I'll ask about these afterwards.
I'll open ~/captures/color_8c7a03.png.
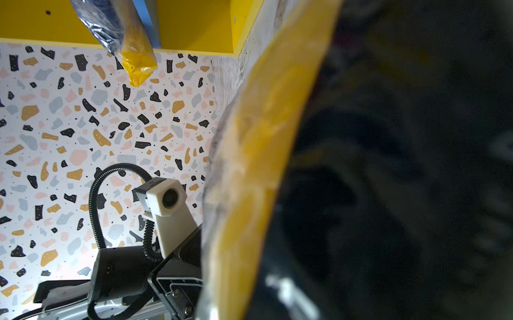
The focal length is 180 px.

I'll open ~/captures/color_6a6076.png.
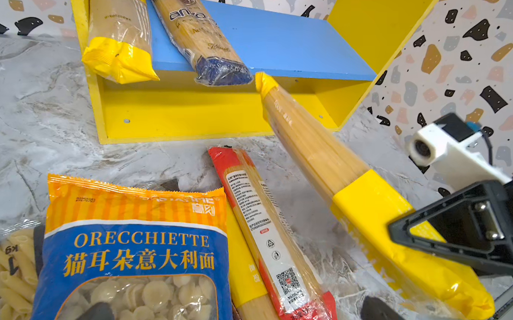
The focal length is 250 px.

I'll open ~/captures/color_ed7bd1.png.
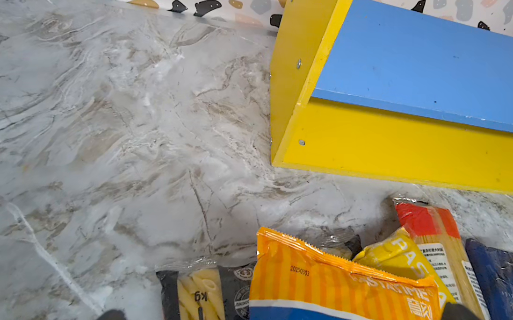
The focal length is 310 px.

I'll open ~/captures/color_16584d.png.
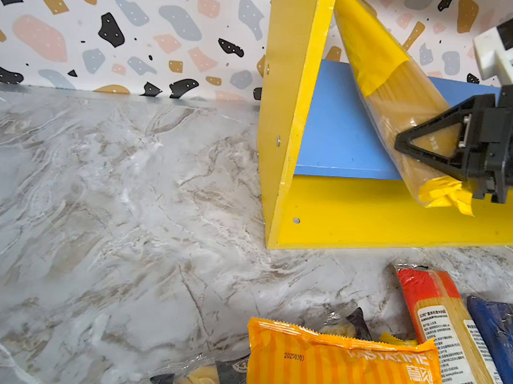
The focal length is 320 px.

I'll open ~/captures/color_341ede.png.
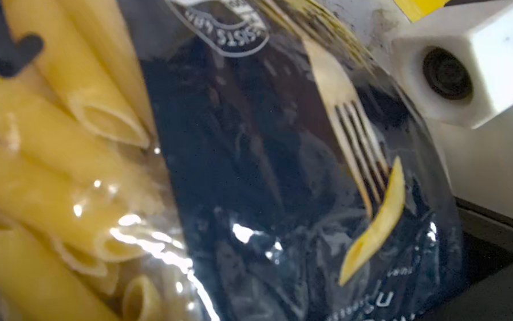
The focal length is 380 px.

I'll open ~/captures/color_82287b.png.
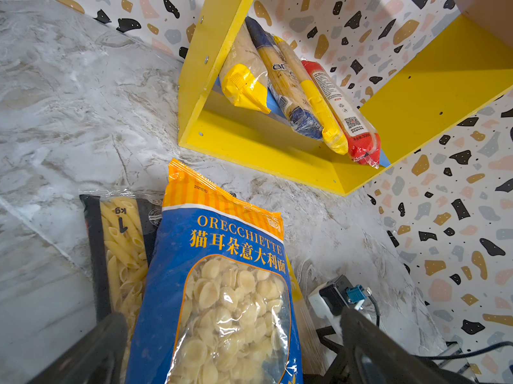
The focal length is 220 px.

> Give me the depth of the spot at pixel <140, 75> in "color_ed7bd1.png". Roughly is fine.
47 centimetres
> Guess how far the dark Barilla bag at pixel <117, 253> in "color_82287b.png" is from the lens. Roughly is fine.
21 centimetres
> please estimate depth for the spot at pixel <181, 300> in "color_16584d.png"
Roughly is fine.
38 centimetres
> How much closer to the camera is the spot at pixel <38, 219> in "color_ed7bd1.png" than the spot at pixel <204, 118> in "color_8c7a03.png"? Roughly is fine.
46 centimetres
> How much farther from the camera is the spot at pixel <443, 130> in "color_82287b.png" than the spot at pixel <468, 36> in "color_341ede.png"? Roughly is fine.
39 centimetres
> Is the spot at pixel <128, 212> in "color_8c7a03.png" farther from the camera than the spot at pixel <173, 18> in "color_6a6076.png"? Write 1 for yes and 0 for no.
1
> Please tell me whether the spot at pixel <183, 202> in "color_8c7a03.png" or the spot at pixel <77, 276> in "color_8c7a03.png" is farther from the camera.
the spot at pixel <77, 276> in "color_8c7a03.png"
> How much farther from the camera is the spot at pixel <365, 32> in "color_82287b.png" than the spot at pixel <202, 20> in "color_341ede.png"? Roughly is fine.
58 centimetres
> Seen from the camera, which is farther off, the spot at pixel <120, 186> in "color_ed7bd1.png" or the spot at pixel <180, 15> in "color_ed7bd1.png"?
the spot at pixel <180, 15> in "color_ed7bd1.png"
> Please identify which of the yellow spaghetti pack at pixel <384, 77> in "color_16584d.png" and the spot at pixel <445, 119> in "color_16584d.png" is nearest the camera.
the spot at pixel <445, 119> in "color_16584d.png"
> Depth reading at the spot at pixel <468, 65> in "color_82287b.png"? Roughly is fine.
51 centimetres
